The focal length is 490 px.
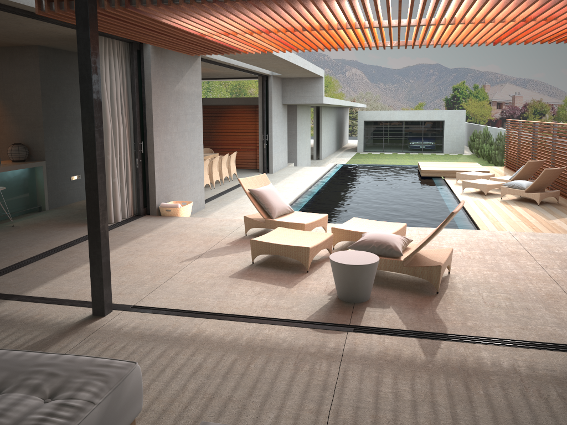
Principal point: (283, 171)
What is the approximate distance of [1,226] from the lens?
771cm

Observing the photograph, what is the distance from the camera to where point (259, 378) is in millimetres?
3251

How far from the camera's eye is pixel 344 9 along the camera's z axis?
4.93 metres

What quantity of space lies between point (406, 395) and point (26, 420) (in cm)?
212

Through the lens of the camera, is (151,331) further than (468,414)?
Yes

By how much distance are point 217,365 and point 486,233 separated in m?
5.03

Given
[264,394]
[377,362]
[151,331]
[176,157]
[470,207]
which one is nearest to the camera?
[264,394]

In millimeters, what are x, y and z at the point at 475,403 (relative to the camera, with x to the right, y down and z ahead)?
(1161, 1406, 2961)

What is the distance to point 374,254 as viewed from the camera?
4.77 metres

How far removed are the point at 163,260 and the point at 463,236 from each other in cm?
416

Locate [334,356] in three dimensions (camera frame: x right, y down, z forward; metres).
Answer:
(0.37, 1.34, 3.54)

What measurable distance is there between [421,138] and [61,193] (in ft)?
86.5

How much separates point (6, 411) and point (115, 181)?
5867mm

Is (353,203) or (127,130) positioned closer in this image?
(127,130)

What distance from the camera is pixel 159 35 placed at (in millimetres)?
6504

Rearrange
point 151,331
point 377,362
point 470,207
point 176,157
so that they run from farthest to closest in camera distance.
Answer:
point 470,207, point 176,157, point 151,331, point 377,362

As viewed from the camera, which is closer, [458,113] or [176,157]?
[176,157]

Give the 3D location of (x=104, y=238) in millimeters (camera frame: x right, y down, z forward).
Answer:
(-1545, 583, 4232)

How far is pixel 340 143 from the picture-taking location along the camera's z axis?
1429 inches

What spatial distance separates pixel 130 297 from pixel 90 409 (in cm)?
255

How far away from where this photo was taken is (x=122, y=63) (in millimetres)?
8069

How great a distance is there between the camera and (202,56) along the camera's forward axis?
34.4 feet

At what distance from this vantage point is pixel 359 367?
11.1ft
